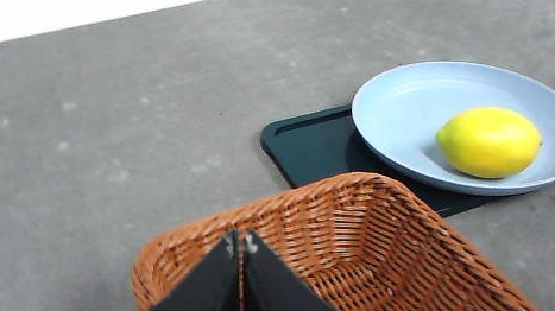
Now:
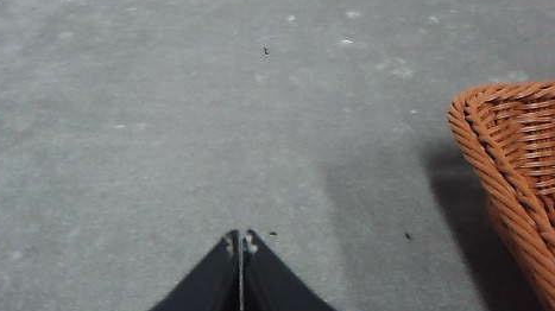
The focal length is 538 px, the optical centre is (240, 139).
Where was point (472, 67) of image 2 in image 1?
[178, 156]
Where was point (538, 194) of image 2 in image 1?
hidden
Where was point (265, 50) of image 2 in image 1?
out of view
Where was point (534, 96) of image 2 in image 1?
[200, 236]
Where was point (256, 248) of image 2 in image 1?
on the gripper
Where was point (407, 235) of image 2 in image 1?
out of view
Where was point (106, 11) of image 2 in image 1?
out of view
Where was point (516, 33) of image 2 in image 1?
[213, 107]
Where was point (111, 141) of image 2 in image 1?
out of view
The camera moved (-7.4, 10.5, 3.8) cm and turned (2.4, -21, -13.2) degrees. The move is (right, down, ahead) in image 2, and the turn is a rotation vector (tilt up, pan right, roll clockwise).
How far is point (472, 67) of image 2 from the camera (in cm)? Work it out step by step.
Same point in image 1: (178, 156)
Lens distortion: small
Corrected for the turn = (178, 156) rotated by (-2.4, 21, 13.2) degrees = (372, 188)
Disparity in y = 188 - 67 = 121 px
Pixels from centre = 188 - 139 = 49 px
Depth = (focal length * move down - pixels from centre * move ahead) / disparity = (538 * 10.5 - 49 * 3.8) / 121 = (5649 - 186.2) / 121 = 5462.8 / 121 = 45.1 cm
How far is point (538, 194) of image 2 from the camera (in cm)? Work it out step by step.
Same point in image 1: hidden, so can't triangulate
Depth by eye: about 29.6 cm
